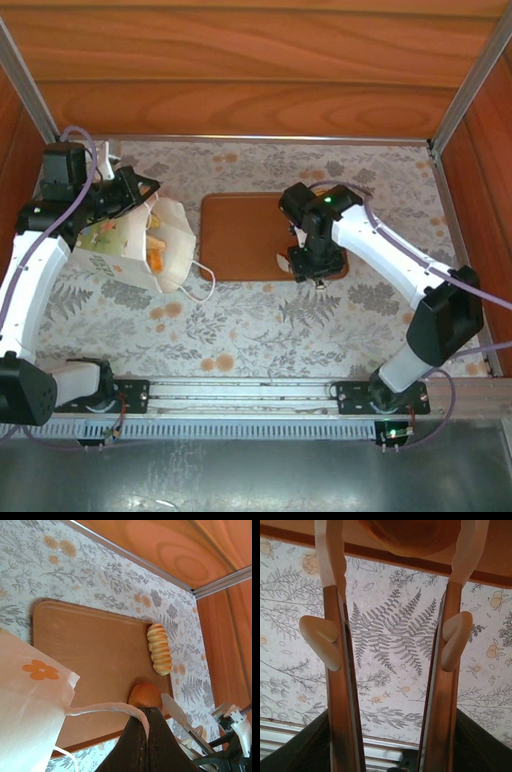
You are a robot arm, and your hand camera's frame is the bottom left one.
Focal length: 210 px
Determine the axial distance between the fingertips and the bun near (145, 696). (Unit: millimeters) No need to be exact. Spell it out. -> Three hundred three millimetres
